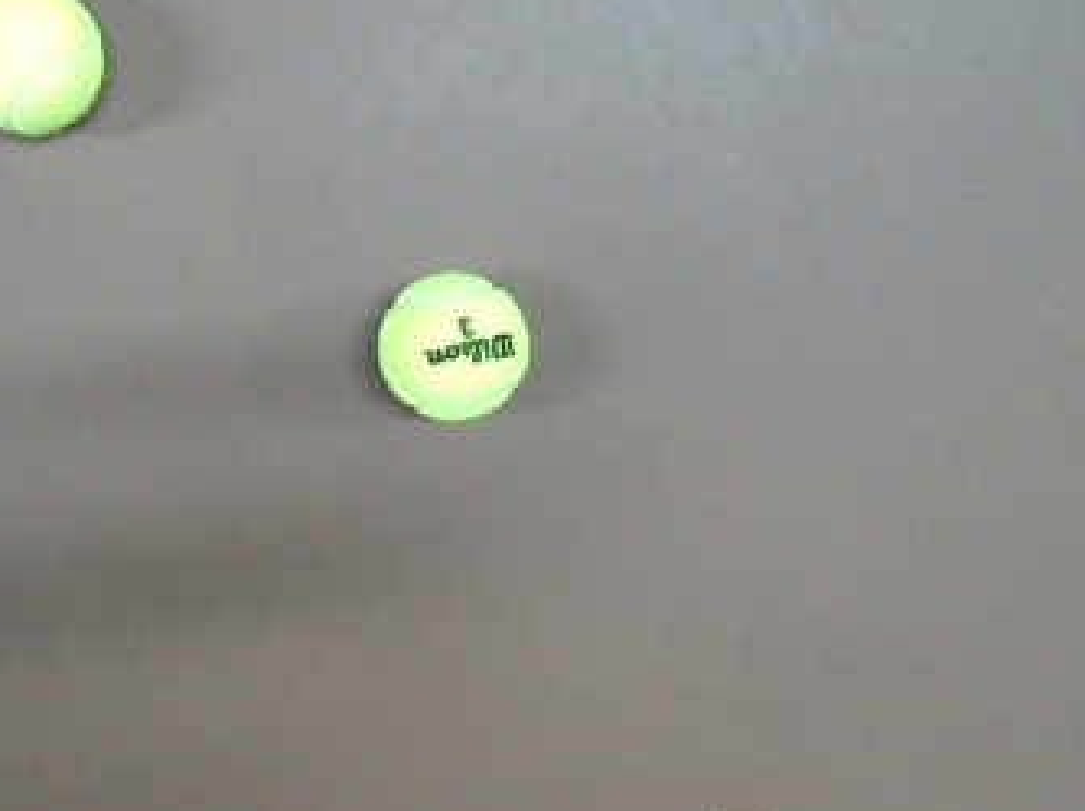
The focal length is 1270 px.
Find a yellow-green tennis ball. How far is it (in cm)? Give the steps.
Pixel: (454, 337)
Opposite edges: (379, 346), (529, 346)
Apparent span = 529 - 379 = 150 px
Actual span ≈ 6.7 cm
Depth = focal length * actual span / apparent span = 1270 * 6.7 / 150 = 56.7 cm
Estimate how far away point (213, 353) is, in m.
0.615
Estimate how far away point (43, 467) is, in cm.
62.6
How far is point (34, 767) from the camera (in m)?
0.657
